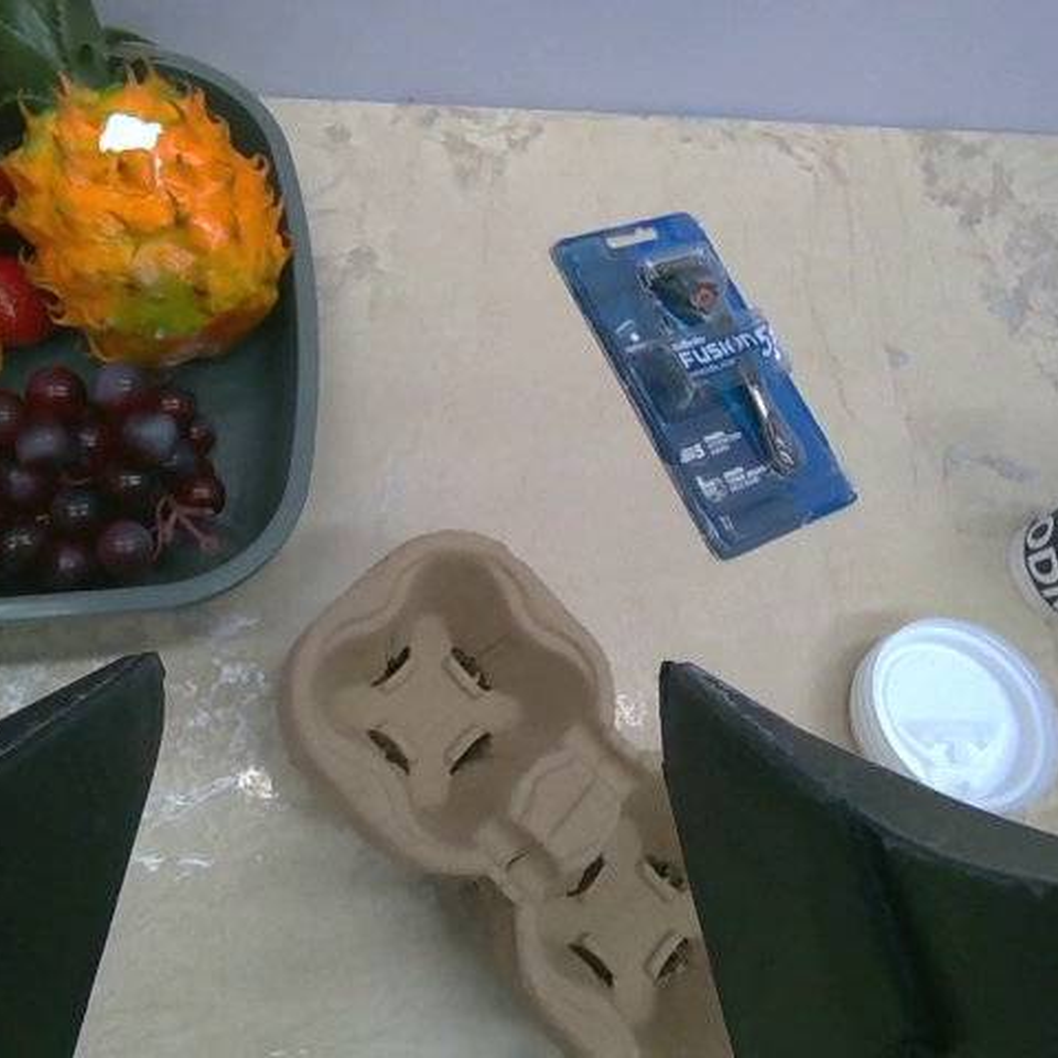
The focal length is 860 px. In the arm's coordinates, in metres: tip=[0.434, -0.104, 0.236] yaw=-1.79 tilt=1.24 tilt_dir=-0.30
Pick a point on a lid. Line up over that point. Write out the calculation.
Lid: at (955, 713)
Where the gripper would land: (320, 774)
Gap right in the image: about 0.312 m
Gap up in the image: about 0.045 m
Image right, in the arm's axes = (cos(yaw), sin(yaw)) = (cos(-1.79), sin(-1.79)) = (-0.217, -0.976)
Image up, in the arm's axes = (-sin(yaw), cos(yaw)) = (0.976, -0.217)
Move = gap right * image right + gap up * image up = 0.312 * (-0.217, -0.976) + 0.045 * (0.976, -0.217) = (-0.024, -0.314) m
Goal = tip + move = (0.434, -0.104) + (-0.024, -0.314) = (0.410, -0.418) m
Distance to move = sqrt((-0.024)^2 + (-0.314)^2) = 0.315 m
Lined up before moving (within 0.02 m)? 0.315 >= 0.02, so no
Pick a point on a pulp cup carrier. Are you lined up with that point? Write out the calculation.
Pulp cup carrier: at (486, 750)
Where the gripper would land: (320, 774)
Gap right in the image: about 0.067 m
Gap up in the image: about 0.016 m
Image right, in the arm's axes = (cos(yaw), sin(yaw)) = (cos(-1.79), sin(-1.79)) = (-0.217, -0.976)
Image up, in the arm's axes = (-sin(yaw), cos(yaw)) = (0.976, -0.217)
Move = gap right * image right + gap up * image up = 0.067 * (-0.217, -0.976) + 0.016 * (0.976, -0.217) = (0.001, -0.069) m
Goal = tip + move = (0.434, -0.104) + (0.001, -0.069) = (0.435, -0.173) m
Distance to move = sqrt(0.001^2 + (-0.069)^2) = 0.069 m
Lined up (within 0.02 m)? 0.069 >= 0.02, so no
